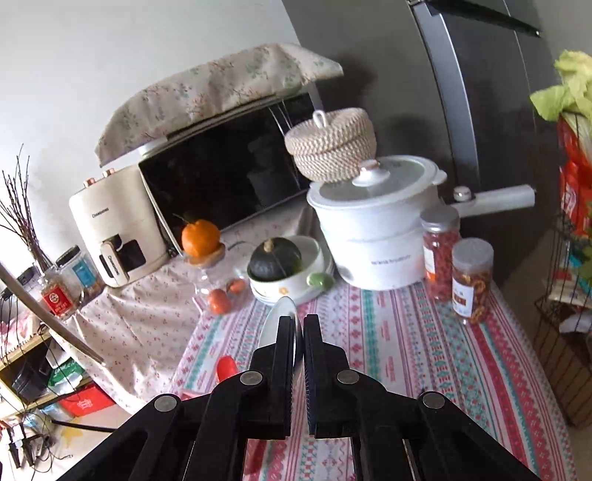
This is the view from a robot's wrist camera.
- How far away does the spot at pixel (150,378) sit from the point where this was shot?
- 65.0 centimeters.
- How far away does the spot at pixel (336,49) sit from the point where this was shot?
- 68.0 centimeters.
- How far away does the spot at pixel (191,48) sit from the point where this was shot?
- 72.7 centimeters.
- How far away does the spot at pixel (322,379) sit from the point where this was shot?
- 7.6 centimeters.
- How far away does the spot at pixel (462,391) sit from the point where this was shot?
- 26.4 centimeters.
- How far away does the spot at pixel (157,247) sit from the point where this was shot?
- 69.7 centimeters.
